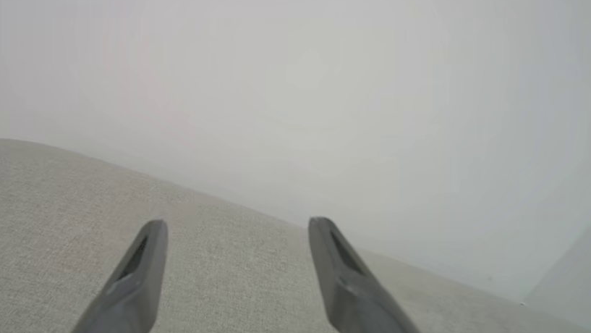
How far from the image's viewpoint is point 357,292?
0.073 m

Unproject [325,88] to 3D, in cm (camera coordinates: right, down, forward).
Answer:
(4.5, -12.3, 56.9)

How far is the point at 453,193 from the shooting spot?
690 millimetres

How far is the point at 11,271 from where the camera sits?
0.734 feet

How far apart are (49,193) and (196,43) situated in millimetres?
300

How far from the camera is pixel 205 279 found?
29.6 centimetres

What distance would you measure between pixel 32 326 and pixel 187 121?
1.316ft

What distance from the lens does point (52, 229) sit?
0.279 metres

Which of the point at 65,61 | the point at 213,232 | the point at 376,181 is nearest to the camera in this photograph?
the point at 213,232

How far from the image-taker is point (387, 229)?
2.308ft

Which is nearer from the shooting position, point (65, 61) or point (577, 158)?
point (65, 61)

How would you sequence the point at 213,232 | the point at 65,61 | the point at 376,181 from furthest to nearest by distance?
1. the point at 376,181
2. the point at 65,61
3. the point at 213,232

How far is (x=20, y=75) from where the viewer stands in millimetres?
485

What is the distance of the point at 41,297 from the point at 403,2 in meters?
0.552

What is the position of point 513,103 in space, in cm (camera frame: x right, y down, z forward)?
(35.1, -10.2, 62.5)

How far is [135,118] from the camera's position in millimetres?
542

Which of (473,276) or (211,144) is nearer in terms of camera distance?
(211,144)

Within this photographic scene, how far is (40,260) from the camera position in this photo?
24.3cm

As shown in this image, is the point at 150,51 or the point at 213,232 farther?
the point at 150,51

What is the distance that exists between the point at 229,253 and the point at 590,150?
2.259ft

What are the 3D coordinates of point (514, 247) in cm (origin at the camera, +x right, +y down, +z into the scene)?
(43.7, 16.4, 76.7)

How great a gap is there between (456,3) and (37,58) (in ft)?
2.041

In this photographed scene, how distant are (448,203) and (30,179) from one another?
669 millimetres
